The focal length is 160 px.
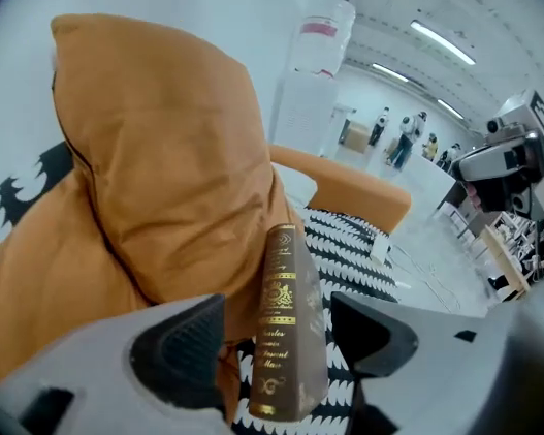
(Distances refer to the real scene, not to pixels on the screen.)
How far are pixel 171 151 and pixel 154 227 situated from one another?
78mm

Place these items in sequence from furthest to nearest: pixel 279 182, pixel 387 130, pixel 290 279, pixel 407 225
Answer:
1. pixel 387 130
2. pixel 407 225
3. pixel 279 182
4. pixel 290 279

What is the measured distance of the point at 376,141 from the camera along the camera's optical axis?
13.738 ft

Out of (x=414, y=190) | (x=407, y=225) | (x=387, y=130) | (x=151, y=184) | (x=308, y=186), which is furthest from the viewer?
(x=387, y=130)

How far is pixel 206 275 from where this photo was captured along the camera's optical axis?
0.176 m

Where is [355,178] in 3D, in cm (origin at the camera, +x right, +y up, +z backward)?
(26.5, 12.6, -45.1)

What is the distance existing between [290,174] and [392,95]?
18.808ft

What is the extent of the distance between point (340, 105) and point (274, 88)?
1.134 m

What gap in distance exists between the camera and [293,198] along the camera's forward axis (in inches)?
16.95

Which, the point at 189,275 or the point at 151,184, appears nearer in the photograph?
the point at 151,184

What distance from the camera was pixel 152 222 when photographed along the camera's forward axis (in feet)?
0.440

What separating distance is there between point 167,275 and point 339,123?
2.010 metres

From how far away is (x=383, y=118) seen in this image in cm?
366.2

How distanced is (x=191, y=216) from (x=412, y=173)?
14.396 feet

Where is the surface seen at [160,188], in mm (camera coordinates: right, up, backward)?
(-106, 28, -131)

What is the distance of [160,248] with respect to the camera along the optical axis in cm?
14.4

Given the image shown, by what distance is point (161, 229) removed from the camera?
0.465 ft

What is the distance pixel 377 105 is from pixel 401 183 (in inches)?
127.02

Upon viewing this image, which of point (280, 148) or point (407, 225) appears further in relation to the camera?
point (407, 225)

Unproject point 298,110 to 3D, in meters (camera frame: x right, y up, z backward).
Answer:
(0.138, 0.573, -0.727)

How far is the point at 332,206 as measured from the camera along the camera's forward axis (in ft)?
1.676

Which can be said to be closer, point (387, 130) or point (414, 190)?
point (414, 190)

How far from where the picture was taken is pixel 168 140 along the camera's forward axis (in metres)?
0.127
